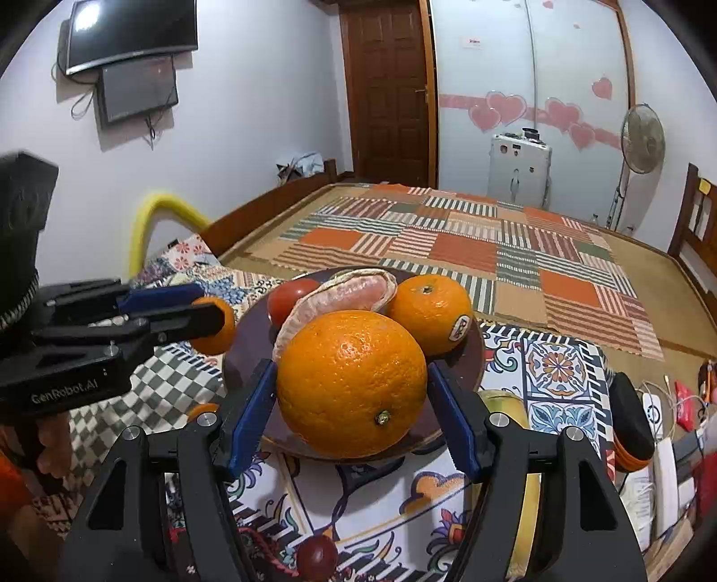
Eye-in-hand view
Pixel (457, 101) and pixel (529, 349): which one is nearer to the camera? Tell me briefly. Looks like pixel (529, 349).
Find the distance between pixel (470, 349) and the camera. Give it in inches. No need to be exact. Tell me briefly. Maybe 7 inches.
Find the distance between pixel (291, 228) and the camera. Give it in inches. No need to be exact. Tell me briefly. Maybe 36 inches.
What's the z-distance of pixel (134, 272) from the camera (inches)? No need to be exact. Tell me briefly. Approximately 39 inches.
